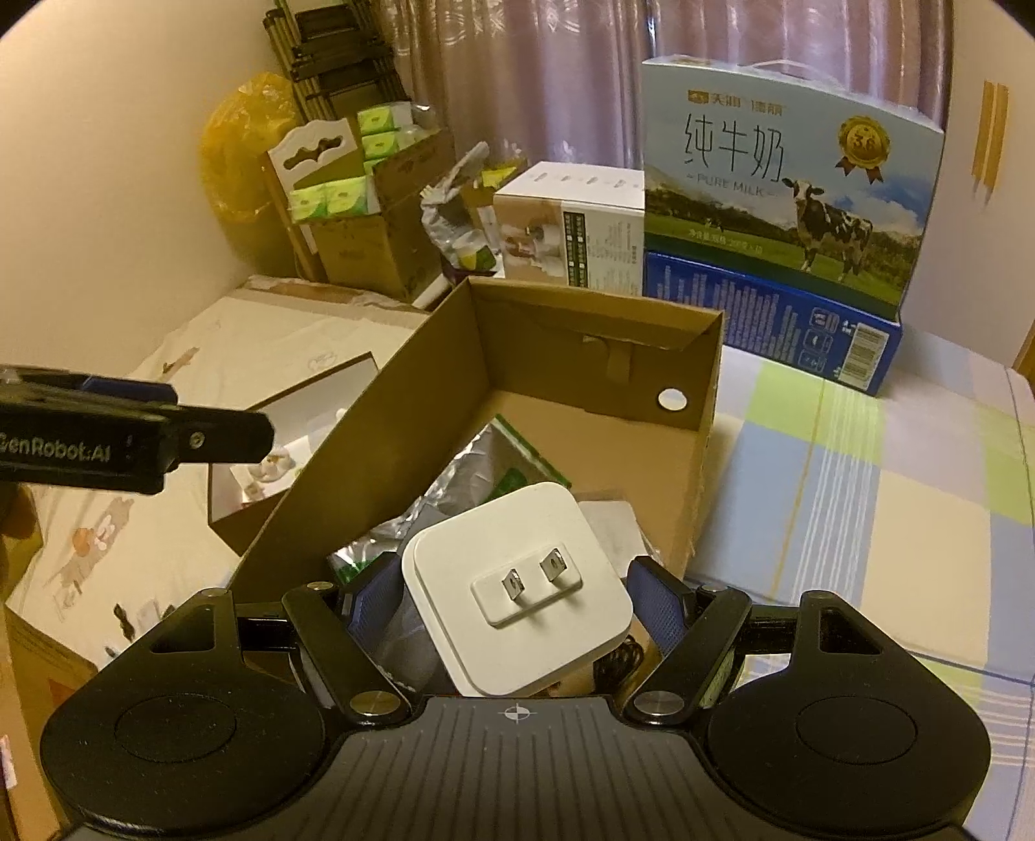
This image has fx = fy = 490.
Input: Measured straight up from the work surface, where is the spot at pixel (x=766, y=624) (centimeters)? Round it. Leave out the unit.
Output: 23
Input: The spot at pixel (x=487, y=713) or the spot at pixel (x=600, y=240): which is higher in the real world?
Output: spot at pixel (x=487, y=713)
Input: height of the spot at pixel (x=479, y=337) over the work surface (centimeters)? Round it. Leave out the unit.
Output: 7
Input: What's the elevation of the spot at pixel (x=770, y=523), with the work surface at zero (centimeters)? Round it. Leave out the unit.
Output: 0
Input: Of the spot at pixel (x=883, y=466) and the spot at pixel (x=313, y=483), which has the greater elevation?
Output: spot at pixel (x=313, y=483)
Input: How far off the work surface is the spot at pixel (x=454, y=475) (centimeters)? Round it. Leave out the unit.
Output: 6
